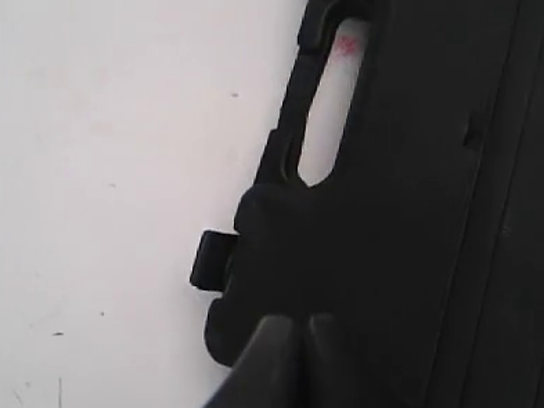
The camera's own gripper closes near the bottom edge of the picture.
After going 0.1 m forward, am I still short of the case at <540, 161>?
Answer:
Yep.
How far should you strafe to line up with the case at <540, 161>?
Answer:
Something like 99 mm to the right.
